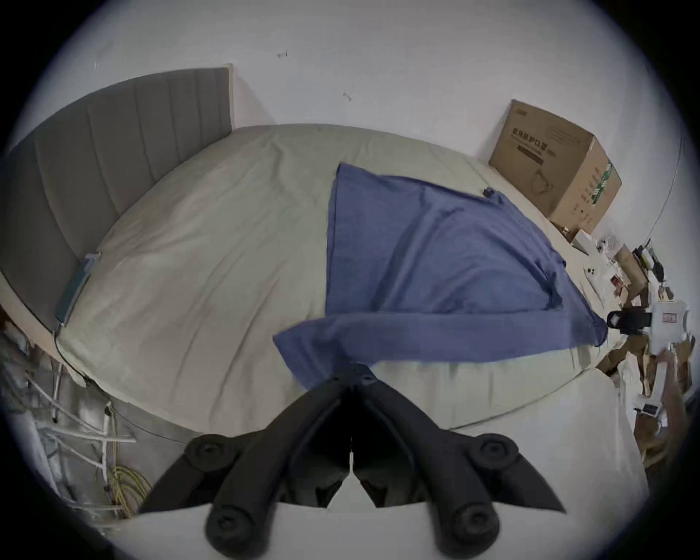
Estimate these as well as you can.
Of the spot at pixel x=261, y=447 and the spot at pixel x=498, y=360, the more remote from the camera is the spot at pixel x=498, y=360.
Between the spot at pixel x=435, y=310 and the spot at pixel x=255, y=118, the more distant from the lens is the spot at pixel x=255, y=118.
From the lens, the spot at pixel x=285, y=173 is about 0.41m away.
